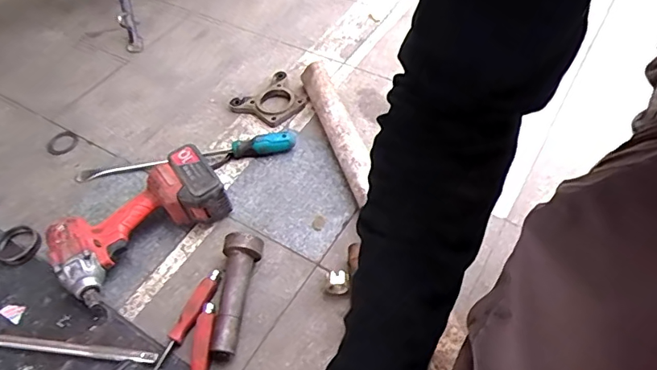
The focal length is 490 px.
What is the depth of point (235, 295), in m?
0.607
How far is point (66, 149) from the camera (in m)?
0.860
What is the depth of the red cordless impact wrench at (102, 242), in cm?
69.9
